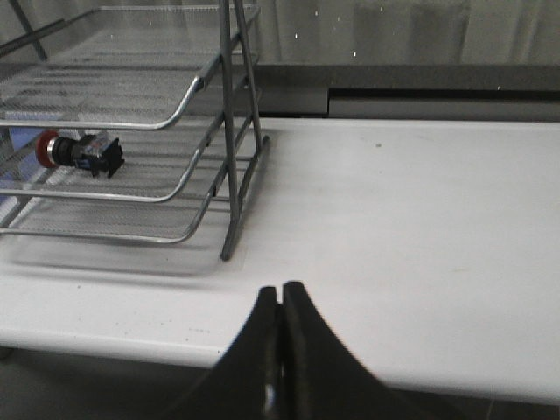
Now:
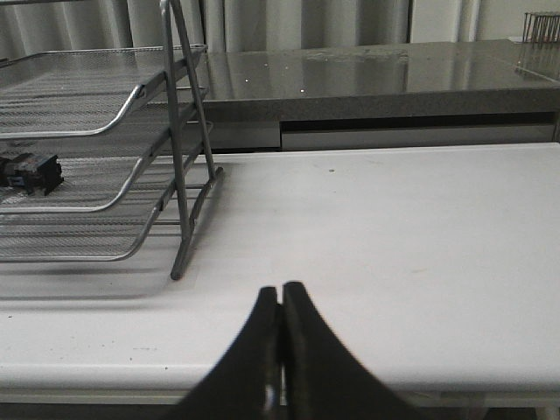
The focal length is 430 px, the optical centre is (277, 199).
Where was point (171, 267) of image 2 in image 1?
[220, 247]
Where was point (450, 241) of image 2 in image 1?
[496, 237]
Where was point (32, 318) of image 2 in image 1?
[98, 289]
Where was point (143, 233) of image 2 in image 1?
[197, 219]
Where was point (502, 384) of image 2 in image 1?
[531, 397]
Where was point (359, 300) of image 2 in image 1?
[399, 297]
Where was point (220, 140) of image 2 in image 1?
[268, 103]
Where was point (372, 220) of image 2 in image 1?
[417, 208]
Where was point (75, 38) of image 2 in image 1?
out of view
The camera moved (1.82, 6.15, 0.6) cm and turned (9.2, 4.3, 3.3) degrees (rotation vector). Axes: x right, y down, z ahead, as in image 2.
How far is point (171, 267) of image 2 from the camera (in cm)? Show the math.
Match in image 1: (220, 247)
Lens distortion: small
Corrected for the turn = (220, 247) rotated by (-9.2, -4.3, -3.3) degrees = (189, 324)
Shift in y = 324 − 267 = 57 px
Pixels from centre = 324 − 199 = 125 px
Depth = (focal length × move down − pixels from centre × move ahead) ÷ shift = (430 × 6.15 − 125 × 0.6) ÷ 57 = (2644.5 − 75) ÷ 57 = 2569.5 ÷ 57 = 45.1 cm
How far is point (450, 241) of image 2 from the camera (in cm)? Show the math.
Match in image 1: (496, 237)
Lens distortion: small
Corrected for the turn = (496, 237) rotated by (-9.2, -4.3, -3.3) degrees = (465, 294)
Shift in y = 294 − 241 = 53 px
Pixels from centre = 294 − 199 = 95 px
Depth = (focal length × move down − pixels from centre × move ahead) ÷ shift = (430 × 6.15 − 95 × 0.6) ÷ 53 = (2644.5 − 57) ÷ 53 = 2587.5 ÷ 53 = 48.8 cm
